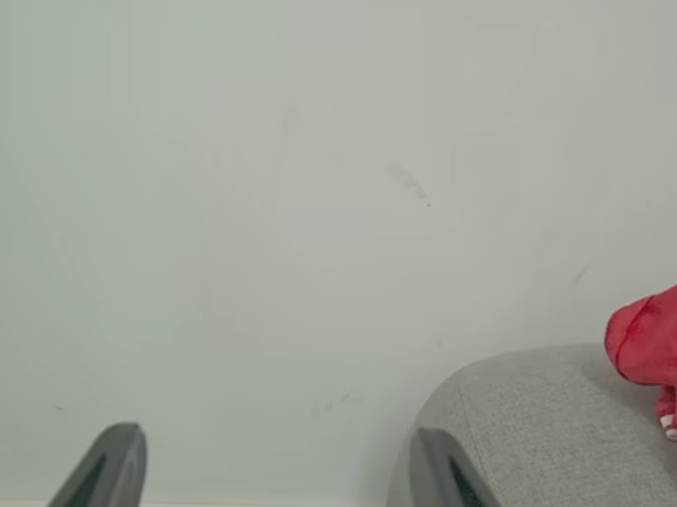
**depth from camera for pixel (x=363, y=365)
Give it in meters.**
Looks like 0.666 meters.

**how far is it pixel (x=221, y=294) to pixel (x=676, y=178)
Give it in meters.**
About 0.413 meters apart.

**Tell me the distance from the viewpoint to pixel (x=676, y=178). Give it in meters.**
The camera is 0.616 meters from pixel (x=676, y=178).

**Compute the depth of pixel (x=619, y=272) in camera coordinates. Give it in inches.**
25.2 inches, roughly.

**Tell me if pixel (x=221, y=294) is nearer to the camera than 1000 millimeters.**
Yes.

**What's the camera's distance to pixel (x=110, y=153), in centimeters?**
It's roughly 60.7 centimeters from the lens.

